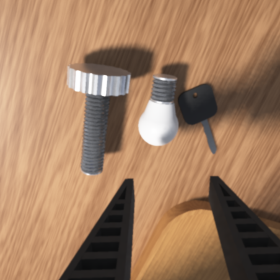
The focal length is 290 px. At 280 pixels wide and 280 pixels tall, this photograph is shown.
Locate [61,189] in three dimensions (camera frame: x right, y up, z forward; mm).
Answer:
(-62, -39, 231)

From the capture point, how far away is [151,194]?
0.246 meters

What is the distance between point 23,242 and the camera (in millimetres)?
245

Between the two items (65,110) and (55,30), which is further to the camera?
(65,110)

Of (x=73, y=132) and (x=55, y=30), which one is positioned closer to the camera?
(x=55, y=30)

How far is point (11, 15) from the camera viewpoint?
0.178 metres

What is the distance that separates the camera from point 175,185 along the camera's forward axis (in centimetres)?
24.6

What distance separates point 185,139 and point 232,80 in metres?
0.057

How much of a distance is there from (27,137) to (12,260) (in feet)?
0.381

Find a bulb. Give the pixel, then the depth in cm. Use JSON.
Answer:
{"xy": [160, 112], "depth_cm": 19.2}

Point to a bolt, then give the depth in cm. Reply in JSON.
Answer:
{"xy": [96, 107], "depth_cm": 18.4}

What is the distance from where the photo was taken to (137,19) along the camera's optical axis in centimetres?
18.9

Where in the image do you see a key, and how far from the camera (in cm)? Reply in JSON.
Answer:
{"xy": [199, 109], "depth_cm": 21.8}

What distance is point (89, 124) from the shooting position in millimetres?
186

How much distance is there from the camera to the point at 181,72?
0.682 feet

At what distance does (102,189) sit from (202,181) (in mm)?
86

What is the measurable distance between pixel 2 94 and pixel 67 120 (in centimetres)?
4.5

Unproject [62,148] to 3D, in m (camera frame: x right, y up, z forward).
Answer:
(-0.057, -0.006, 0.217)

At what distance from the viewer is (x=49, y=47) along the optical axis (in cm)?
18.9
